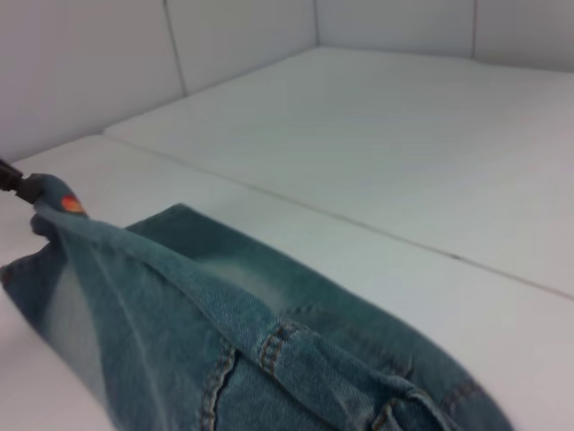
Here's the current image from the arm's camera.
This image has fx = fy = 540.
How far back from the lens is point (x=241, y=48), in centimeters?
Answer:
around 113.0 cm
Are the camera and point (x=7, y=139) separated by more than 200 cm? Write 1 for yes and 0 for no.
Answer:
0
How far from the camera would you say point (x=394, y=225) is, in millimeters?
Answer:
around 572 mm
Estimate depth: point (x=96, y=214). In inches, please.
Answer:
around 27.1 in
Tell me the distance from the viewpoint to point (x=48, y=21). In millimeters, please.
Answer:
around 842 mm
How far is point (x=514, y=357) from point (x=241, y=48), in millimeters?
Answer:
around 902 mm
